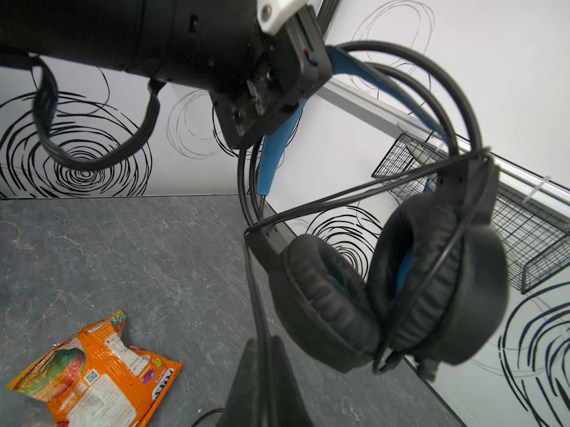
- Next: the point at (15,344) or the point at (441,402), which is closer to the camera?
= point at (15,344)
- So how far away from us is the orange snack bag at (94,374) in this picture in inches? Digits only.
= 10.1
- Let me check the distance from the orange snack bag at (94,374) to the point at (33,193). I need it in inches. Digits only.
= 18.3
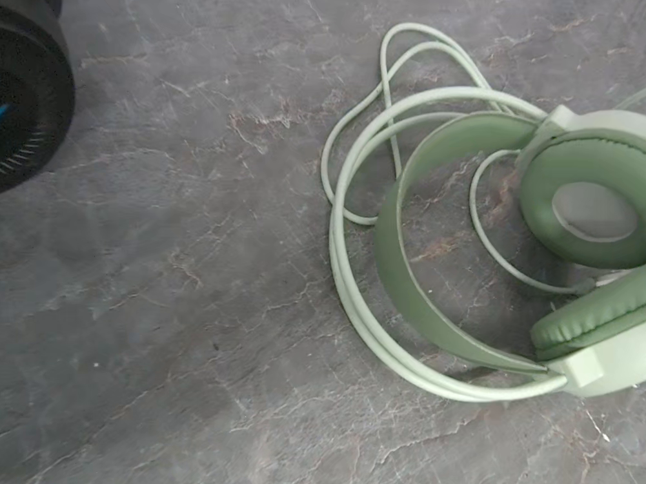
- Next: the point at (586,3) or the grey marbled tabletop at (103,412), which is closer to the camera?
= grey marbled tabletop at (103,412)
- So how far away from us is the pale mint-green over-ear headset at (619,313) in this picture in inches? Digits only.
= 7.8
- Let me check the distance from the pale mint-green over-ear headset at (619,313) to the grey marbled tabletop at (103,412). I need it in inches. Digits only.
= 10.0
